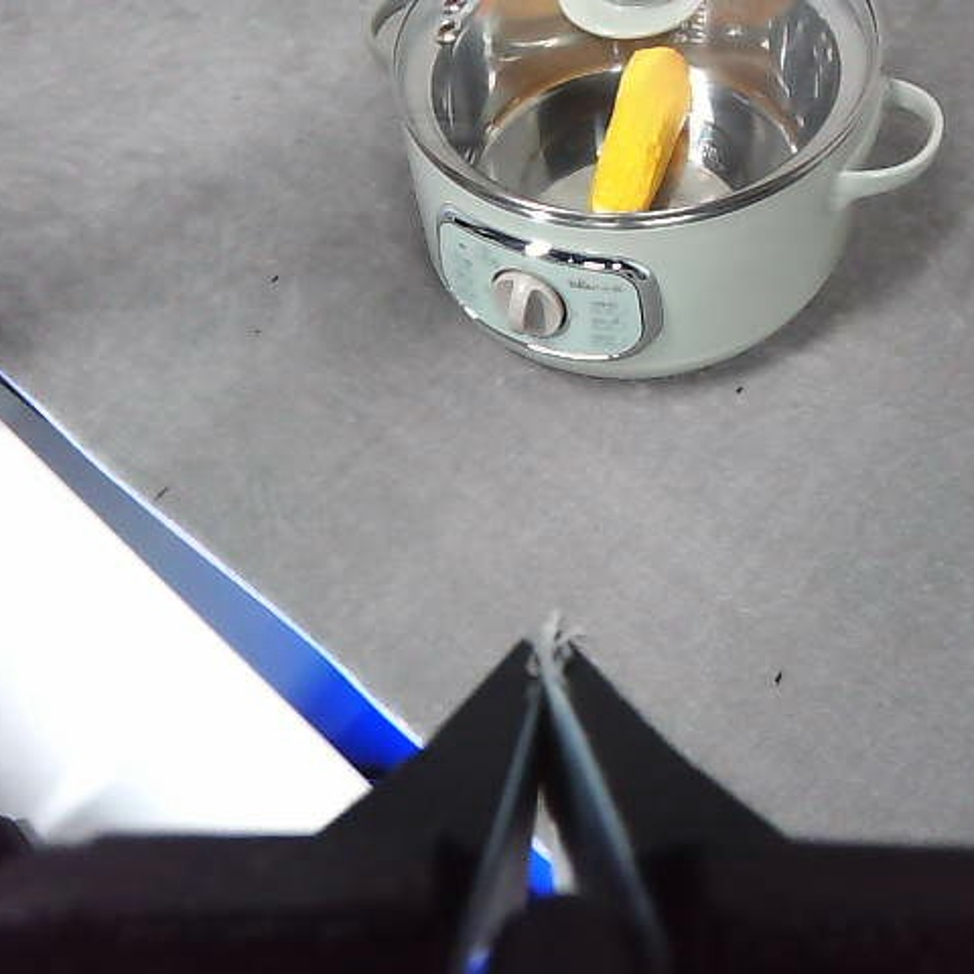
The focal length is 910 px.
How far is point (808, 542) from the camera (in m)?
0.463
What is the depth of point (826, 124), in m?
0.418
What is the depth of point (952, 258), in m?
0.537
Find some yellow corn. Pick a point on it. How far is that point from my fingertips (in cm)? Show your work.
Where the fingertips would meet: at (553, 660), depth: about 13.4 cm
Yellow corn: at (652, 102), depth: about 49.5 cm
Ahead = object depth - fingertip depth = 49.5 - 13.4 = 36.1 cm
Right of the fingertips: about 5.3 cm
Down from the fingertips: about -23.2 cm
Total distance = sqrt(ahead^2 + right^2 + down^2) = sqrt(36.1^2 + 5.3^2 + (-23.2)^2) = 43.2 cm
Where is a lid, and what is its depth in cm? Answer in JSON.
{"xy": [508, 90], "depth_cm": 50.4}
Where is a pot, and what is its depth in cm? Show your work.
Pixel: (666, 289)
Edges: (414, 188), (897, 188)
Apparent size = 897 - 414 = 483 px
Actual size: about 22.6 cm
Distance = focal length * actual size / apparent size = 910 * 22.6 / 483 = 42.6 cm
